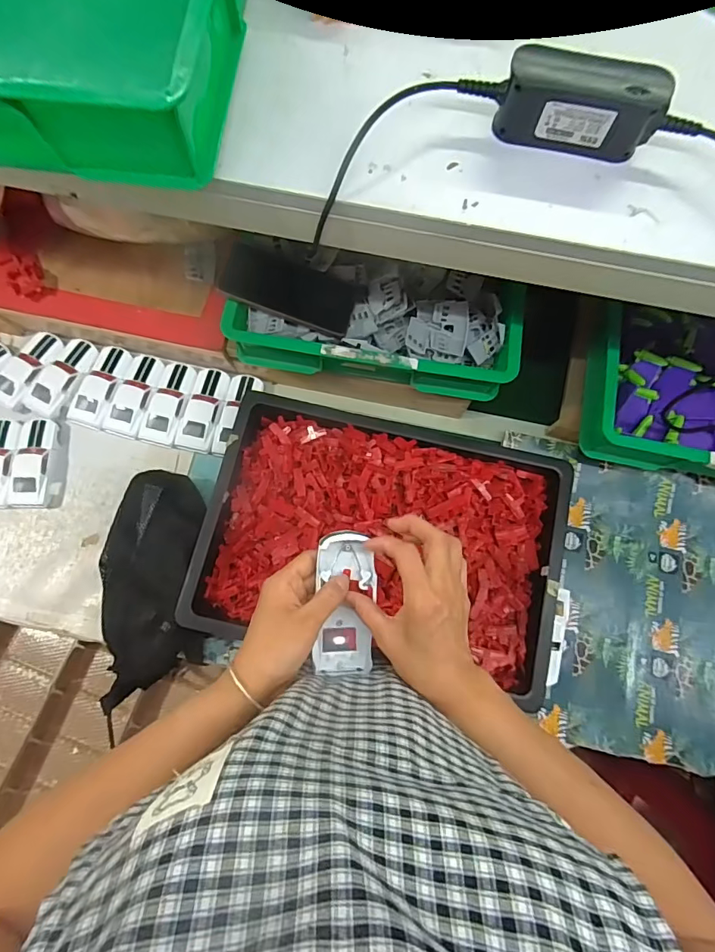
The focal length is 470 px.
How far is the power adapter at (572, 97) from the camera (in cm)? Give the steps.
Endpoints: (505, 90), (664, 119)
Actual size ≈ 13.0 cm
Size in pixels = sqrt((664 - 505)^2 + (119 - 90)^2) = 162 px
Distance = focal length * actual size / size in pixels = 470 * 13.0 / 162 = 37.7 cm
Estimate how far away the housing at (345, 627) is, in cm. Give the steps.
Endpoints: (348, 531), (342, 675)
Actual size ≈ 13.1 cm
Size in pixels = sqrt((348 - 342)^2 + (675 - 531)^2) = 144 px
Distance = focal length * actual size / size in pixels = 470 * 13.1 / 144 = 42.8 cm
